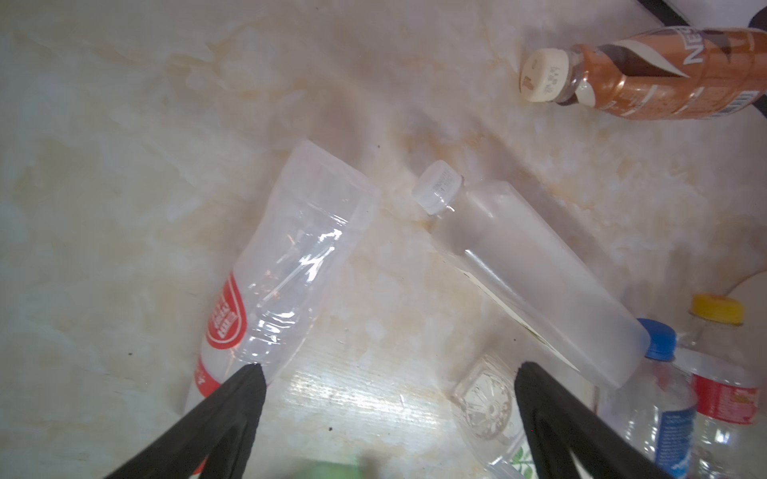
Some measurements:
<question>Interpolating halfway from the red-label bottle seen at 291,270 toward the frosted bottle seen at 531,282, is the new point to the right or left of where you started?</question>
<answer>right</answer>
<question>If a tool must reach the red-label bottle seen at 291,270 from the side facing the frosted bottle seen at 531,282, is that left or right, from the camera's view?</question>
<answer>right</answer>
